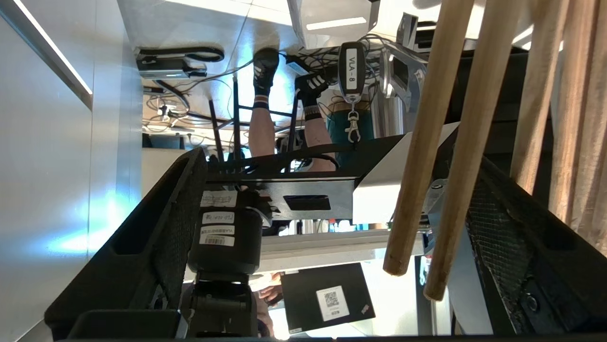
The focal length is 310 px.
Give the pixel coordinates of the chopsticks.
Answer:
(422, 156)

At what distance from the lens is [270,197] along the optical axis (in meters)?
0.368

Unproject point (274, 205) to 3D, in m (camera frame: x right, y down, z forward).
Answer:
(-0.037, 0.044, 0.391)

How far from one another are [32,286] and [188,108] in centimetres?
172.8

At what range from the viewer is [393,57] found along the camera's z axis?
611 millimetres

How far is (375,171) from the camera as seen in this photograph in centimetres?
31.1

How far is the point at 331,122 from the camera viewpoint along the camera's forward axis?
165.3cm

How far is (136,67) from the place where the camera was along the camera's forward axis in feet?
4.230

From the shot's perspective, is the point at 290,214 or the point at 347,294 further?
the point at 347,294

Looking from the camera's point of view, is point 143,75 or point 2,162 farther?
point 143,75

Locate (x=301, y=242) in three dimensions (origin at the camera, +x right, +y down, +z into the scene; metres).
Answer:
(-0.010, 0.282, 1.205)

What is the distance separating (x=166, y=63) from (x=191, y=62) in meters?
0.103

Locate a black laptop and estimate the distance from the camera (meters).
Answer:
(328, 297), 1.038 meters

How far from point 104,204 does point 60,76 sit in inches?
14.09

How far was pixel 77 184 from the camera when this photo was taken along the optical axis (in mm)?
515

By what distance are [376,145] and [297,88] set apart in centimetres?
129.4

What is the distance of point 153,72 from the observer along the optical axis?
1336 mm

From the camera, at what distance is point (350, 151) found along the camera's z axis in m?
0.325

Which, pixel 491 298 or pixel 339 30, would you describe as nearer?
pixel 491 298
